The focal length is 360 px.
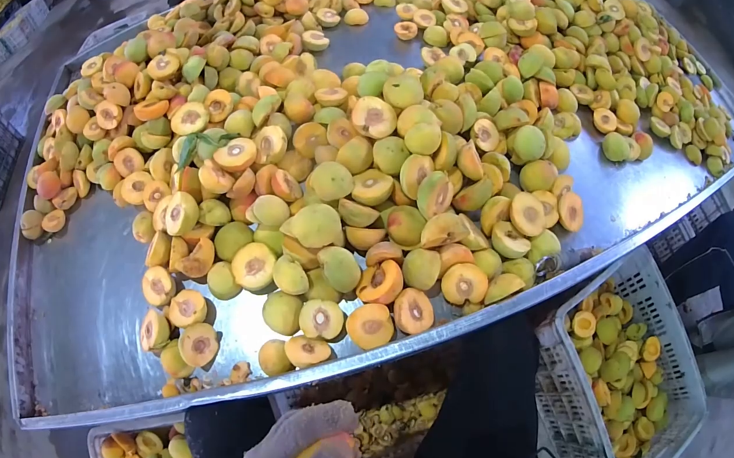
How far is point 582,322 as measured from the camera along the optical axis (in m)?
0.699

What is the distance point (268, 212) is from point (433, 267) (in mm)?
248

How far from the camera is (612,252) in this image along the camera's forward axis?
1.608ft

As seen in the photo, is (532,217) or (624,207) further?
(624,207)

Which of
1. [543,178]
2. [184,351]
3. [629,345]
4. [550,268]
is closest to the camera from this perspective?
[184,351]

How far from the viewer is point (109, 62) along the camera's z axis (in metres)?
0.561

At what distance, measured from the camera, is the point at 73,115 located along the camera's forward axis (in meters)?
0.550

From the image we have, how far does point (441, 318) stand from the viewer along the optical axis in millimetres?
510

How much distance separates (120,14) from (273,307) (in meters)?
2.570

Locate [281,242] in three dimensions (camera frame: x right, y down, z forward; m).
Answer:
(-0.124, 0.020, 0.513)

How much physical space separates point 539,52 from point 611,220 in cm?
37.0

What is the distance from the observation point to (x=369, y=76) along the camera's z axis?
1.965 feet

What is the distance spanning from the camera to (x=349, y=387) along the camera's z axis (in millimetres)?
714

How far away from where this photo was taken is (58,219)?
0.548 metres

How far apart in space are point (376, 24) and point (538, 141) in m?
0.517

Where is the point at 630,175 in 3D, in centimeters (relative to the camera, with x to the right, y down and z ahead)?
(57.9, -11.6, 61.5)

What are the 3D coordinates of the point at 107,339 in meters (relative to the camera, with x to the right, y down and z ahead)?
(-0.444, 0.194, 0.476)

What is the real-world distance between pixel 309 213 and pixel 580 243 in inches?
18.30

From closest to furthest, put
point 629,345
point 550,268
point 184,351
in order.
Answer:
point 184,351, point 550,268, point 629,345

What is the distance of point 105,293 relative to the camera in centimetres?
52.0

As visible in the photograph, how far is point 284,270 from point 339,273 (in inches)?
2.95

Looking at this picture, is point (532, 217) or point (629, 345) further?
point (629, 345)

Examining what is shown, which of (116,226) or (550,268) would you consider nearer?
(550,268)
